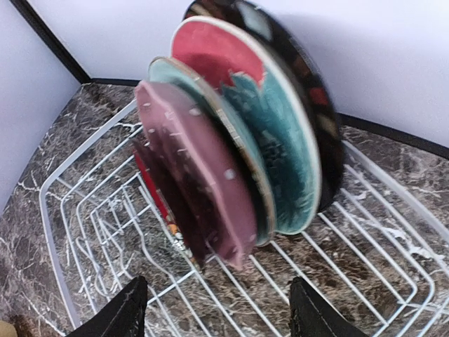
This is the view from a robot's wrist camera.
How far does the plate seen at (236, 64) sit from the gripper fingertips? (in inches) My estimate: 5.9 in.
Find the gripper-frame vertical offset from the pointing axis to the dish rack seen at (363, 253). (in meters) It's 0.100 m down in the gripper's frame.
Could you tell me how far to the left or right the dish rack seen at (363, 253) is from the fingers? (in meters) 0.168 m right, more or less.
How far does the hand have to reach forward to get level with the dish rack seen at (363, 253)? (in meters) Estimated 0.106 m.
